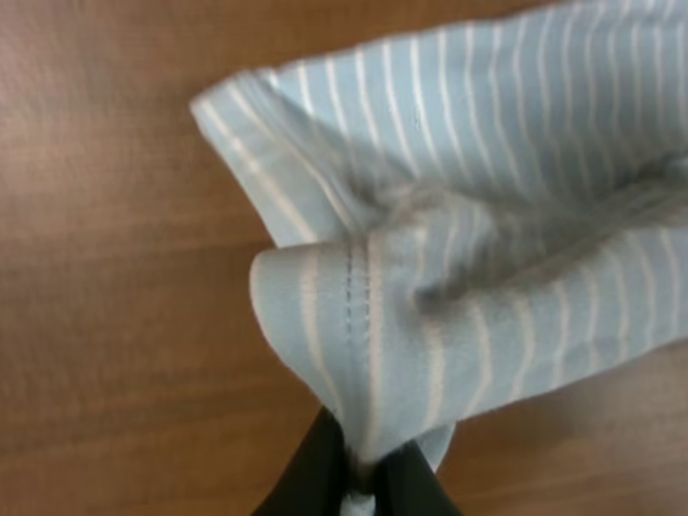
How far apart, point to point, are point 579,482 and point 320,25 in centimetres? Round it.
Approx. 26 cm

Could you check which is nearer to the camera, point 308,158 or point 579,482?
Point 308,158

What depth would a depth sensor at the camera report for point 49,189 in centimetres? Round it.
Approx. 17 cm

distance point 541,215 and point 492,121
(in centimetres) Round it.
Approx. 4 cm

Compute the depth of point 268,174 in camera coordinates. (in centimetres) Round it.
Approx. 17 cm

